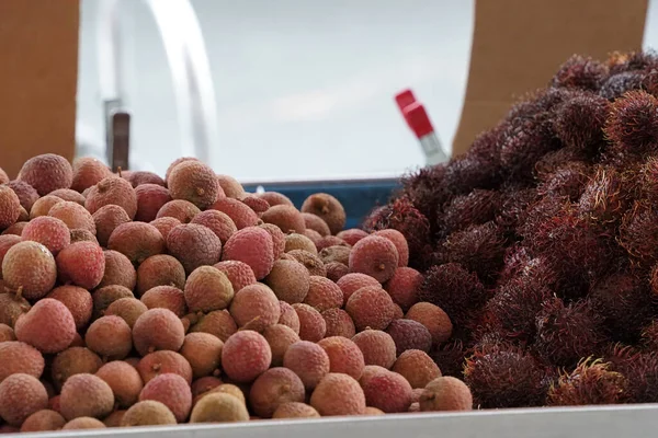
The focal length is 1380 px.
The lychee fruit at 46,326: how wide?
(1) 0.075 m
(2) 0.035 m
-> 2
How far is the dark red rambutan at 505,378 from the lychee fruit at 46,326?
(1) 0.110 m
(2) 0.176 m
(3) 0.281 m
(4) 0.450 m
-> 3
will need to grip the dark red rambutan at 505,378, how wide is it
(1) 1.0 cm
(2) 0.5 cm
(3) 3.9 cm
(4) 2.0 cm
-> 3
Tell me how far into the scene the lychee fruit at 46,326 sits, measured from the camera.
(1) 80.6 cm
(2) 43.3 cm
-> 1
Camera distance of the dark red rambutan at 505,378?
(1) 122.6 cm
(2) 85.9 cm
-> 2
